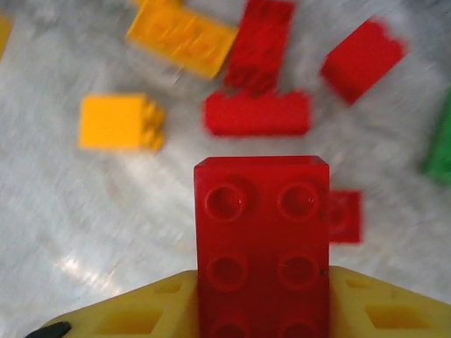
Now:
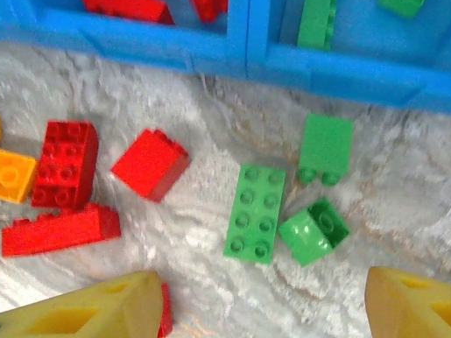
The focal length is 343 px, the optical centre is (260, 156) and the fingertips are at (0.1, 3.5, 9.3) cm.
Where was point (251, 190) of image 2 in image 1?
out of view
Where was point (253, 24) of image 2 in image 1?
out of view
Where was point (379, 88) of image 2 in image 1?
out of view
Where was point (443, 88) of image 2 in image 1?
out of view
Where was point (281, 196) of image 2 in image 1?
out of view
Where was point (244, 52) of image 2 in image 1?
out of view
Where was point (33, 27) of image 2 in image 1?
out of view
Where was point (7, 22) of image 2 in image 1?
out of view
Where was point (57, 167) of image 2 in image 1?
[256, 48]
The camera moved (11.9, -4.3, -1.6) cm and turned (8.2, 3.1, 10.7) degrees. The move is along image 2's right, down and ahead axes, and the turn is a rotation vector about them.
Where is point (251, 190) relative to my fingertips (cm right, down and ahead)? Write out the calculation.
Same point in image 1: out of view, so can't triangulate
Estimated depth ≈ 23.3 cm
Right of the camera = (x − centre x) × depth / focal length = (251 − 260) × 23.3 / 343 = -0.6 cm
Down from the camera = (y − centre y) × depth / focal length = (190 − 156) × 23.3 / 343 = 2.3 cm
From the fingertips = (right, down, depth) − fingertips = (-0.6, 2.3, 23.3) − (0.1, 3.5, 9.3) = (-0.7, -1.2, 14.0) cm
If I closed now, would that point be between the fingertips? no
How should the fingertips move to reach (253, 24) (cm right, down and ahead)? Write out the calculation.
Same point in image 1: out of view, so can't triangulate
Estimated depth ≈ 19.9 cm
Right of the camera = (x − centre x) × depth / focal length = (253 − 260) × 19.9 / 343 = -0.4 cm
Down from the camera = (y − centre y) × depth / focal length = (24 − 156) × 19.9 / 343 = -7.7 cm
From the fingertips = (right, down, depth) − fingertips = (-0.4, -7.7, 19.9) − (0.1, 3.5, 9.3) = (-0.5, -11.2, 10.6) cm
If I closed now, would that point be between the fingertips? no
